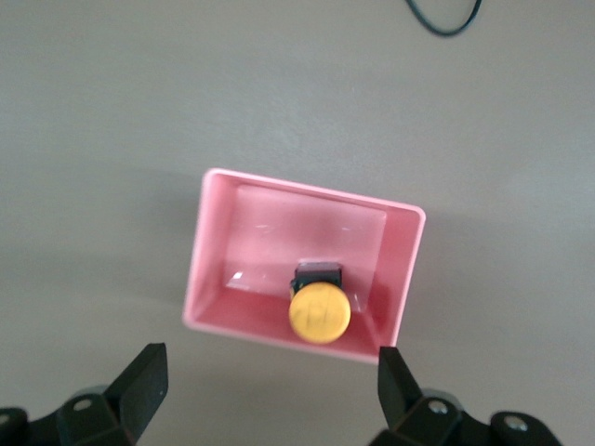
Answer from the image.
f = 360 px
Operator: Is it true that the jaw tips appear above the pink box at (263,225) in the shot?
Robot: no
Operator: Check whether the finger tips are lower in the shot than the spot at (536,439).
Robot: no
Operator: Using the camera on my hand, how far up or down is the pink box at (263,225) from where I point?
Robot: up 1.7 inches
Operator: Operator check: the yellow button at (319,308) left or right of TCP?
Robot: right
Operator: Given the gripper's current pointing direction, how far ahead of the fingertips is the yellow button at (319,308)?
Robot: 2.5 inches
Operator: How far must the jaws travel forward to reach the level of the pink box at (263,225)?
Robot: 5.6 inches
